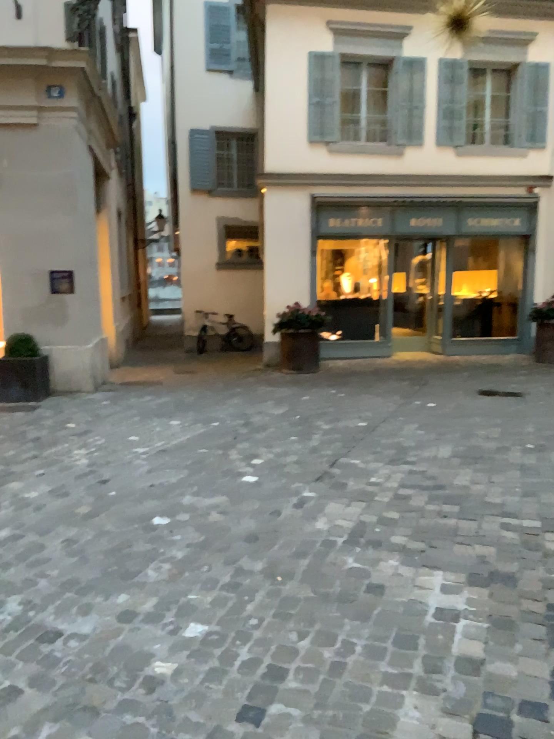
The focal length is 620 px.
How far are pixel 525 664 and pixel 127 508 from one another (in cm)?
229

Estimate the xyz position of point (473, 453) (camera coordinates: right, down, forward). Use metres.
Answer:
(1.48, 0.69, 4.62)

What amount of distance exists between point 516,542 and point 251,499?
151 cm

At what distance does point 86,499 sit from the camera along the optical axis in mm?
3777

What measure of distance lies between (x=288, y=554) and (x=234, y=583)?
372 mm

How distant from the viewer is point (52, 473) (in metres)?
4.28

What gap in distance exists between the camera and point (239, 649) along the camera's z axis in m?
2.27

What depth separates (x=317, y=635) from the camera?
7.68ft

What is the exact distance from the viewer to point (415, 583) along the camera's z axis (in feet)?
8.88

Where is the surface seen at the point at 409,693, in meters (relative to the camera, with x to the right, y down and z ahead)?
(0.44, 1.09, 2.03)

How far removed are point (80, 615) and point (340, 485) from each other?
6.36ft

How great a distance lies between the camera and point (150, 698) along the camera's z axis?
6.64 ft

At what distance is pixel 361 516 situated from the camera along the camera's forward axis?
347 centimetres

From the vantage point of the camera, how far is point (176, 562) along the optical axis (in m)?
2.94

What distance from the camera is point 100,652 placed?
227cm

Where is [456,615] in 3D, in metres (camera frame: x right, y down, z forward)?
(0.72, 1.01, 2.46)
